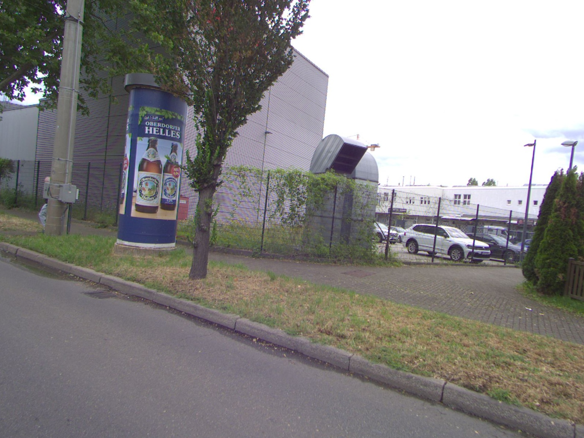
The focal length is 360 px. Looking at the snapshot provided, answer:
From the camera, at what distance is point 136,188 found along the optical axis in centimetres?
876

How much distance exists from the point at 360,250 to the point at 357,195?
1.86 metres

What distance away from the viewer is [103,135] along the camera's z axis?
70.6 feet

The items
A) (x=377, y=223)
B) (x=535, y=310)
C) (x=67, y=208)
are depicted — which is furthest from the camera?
(x=377, y=223)

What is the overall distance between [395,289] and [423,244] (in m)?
10.9

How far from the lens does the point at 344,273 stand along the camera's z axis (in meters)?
10.1

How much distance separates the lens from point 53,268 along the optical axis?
7.99 meters

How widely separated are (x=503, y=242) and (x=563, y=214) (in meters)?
7.59

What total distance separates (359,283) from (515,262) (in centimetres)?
1197

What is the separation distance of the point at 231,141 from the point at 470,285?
7.92 m

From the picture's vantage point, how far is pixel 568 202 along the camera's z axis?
362 inches

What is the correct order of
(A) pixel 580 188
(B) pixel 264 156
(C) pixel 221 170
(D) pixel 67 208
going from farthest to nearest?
(B) pixel 264 156, (D) pixel 67 208, (A) pixel 580 188, (C) pixel 221 170

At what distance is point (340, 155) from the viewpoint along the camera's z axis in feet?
41.1

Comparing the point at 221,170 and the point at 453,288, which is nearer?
the point at 221,170

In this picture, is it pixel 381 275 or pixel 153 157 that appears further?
pixel 381 275

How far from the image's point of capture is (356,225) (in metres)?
12.3

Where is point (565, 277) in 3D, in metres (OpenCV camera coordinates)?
(7.10, 1.46, 8.93)

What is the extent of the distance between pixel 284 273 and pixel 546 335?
559 centimetres

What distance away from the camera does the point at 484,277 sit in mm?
12131

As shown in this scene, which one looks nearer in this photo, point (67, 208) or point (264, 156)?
point (67, 208)

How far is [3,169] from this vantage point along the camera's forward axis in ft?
72.0

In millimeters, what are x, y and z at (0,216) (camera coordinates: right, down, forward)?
(-11193, -60, 14531)

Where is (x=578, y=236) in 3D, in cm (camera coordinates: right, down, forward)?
(759, 44, 912)
